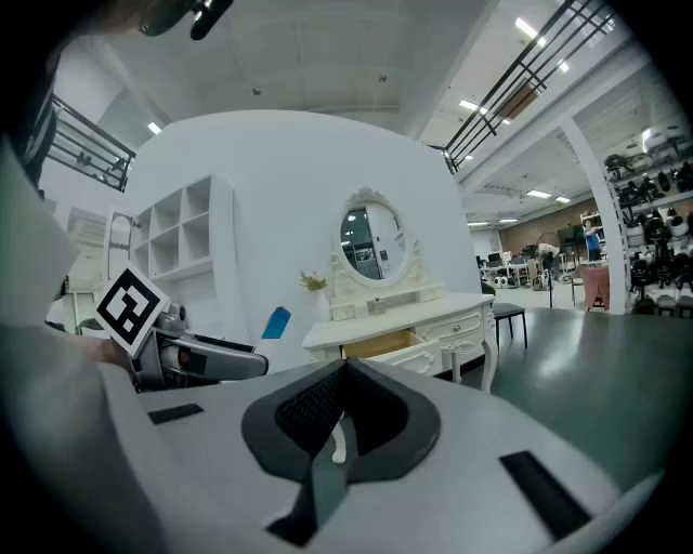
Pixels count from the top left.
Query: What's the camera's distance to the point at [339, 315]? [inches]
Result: About 36.1 in
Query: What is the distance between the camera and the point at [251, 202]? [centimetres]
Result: About 105.6 cm
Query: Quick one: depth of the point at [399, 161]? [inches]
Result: About 44.8 in
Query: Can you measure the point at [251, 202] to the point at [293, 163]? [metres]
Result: About 0.440 m
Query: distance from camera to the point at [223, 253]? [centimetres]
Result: About 89.4 cm
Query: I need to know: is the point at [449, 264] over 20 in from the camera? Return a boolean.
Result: True
